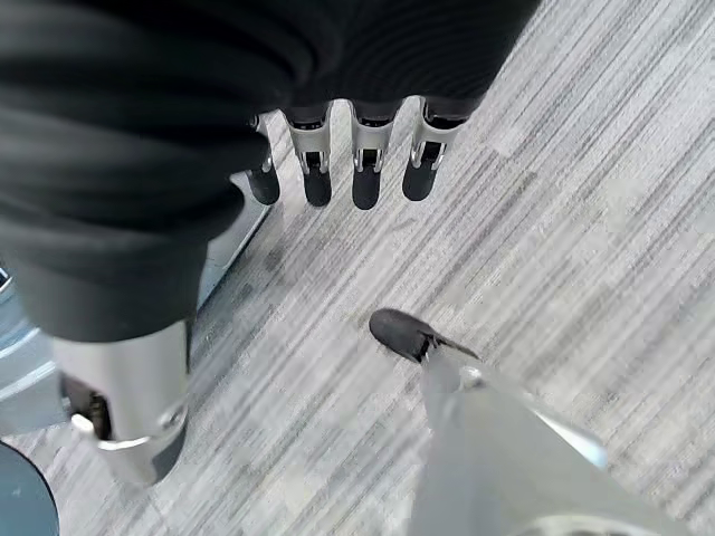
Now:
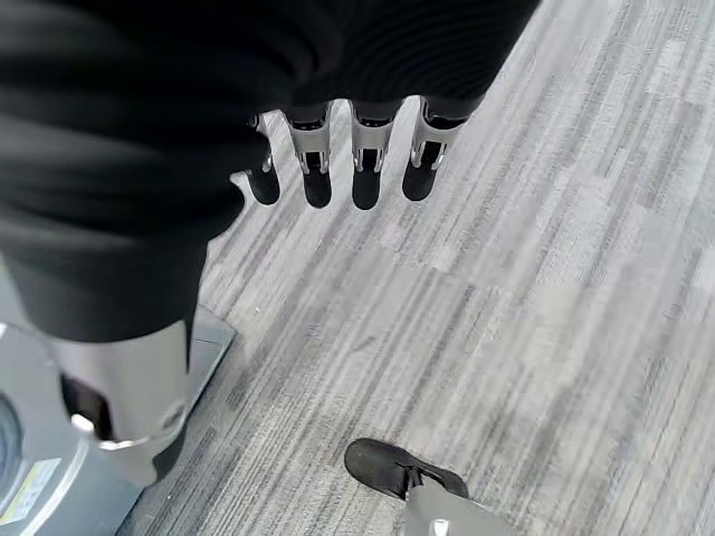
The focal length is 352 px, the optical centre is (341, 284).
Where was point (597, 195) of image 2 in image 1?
[705, 86]
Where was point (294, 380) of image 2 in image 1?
[329, 251]
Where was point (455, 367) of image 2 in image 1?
[494, 257]
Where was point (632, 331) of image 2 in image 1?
[698, 242]
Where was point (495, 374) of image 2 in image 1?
[535, 268]
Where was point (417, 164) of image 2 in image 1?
on the gripper
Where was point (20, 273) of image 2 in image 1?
on the gripper
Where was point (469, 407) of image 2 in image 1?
[500, 295]
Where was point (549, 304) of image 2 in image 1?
[615, 202]
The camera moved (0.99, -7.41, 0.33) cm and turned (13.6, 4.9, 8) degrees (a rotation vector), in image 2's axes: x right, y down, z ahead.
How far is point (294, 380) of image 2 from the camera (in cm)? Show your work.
In image 1: (329, 251)
Lens distortion: small
With the camera's turn undone = (329, 251) rotated by (-13.6, -4.9, -8) degrees = (300, 339)
Parallax in y = 339 - 380 = -41 px
Pixels from centre = 339 - 284 = 55 px
Depth = (focal length * move down - pixels from centre * move ahead) / parallax = (352 * (-7.41) - 55 * 0.33) / (-41) = (-2608.32 - 18.15) / (-41) = -2626.47 / (-41) = 64.1 cm
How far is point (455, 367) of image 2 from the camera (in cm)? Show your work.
In image 1: (494, 257)
Lens distortion: small
With the camera's turn undone = (494, 257) rotated by (-13.6, -4.9, -8) degrees = (461, 322)
Parallax in y = 322 - 367 = -45 px
Pixels from centre = 322 - 284 = 38 px
Depth = (focal length * move down - pixels from centre * move ahead) / parallax = (352 * (-7.41) - 38 * 0.33) / (-45) = (-2608.32 - 12.54) / (-45) = -2620.86 / (-45) = 58.2 cm
